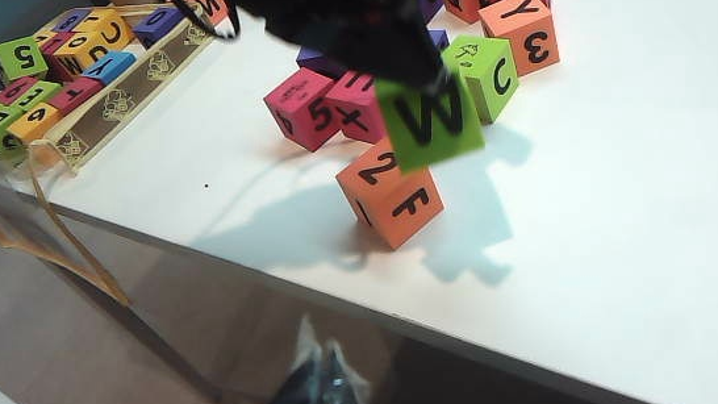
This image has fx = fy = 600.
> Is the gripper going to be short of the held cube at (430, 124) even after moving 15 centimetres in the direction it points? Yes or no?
yes
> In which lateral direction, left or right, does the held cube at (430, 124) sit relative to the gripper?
right
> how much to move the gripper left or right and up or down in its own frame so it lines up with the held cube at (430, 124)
3.4 centimetres right, 9.4 centimetres down
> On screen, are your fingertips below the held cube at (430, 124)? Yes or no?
yes
